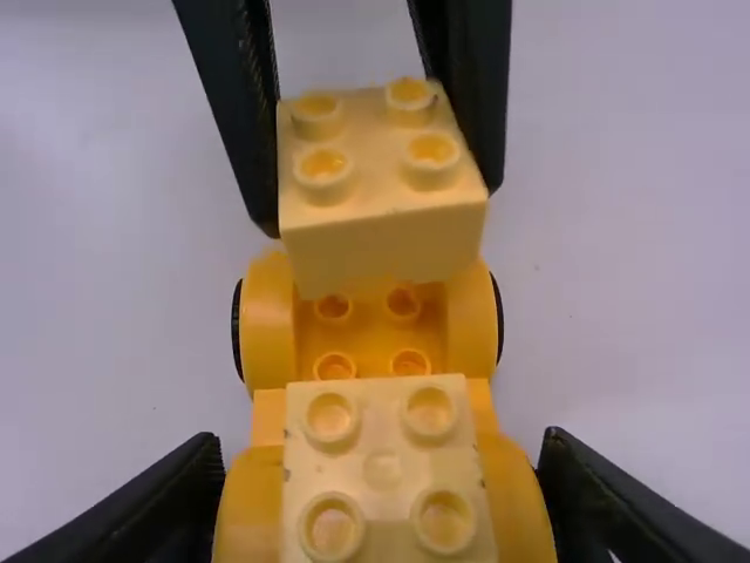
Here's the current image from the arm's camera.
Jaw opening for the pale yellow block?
3.2 cm

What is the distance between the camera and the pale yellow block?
7.4 cm

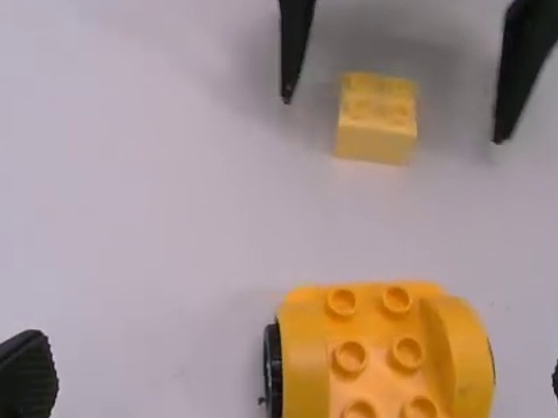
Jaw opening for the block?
3.2 cm

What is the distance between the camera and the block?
21.3 cm

